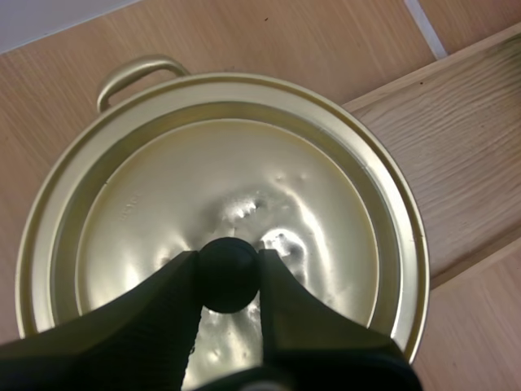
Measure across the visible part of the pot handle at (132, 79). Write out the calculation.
Physical size: about 4.0 cm
Endpoints: (98, 94), (175, 61)
Apparent size = sqrt((175 - 98)^2 + (94 - 61)^2) = 84 px
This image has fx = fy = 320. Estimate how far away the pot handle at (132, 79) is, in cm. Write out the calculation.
Distance = focal length * physical size / apparent size = 320 * 4.0 / 84 = 15.2 cm
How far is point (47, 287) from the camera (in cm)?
13.2
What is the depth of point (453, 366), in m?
0.255
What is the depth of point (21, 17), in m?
0.222
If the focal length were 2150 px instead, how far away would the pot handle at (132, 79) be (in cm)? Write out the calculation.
Distance = focal length * physical size / apparent size = 2150 * 4.0 / 84 = 102.4 cm
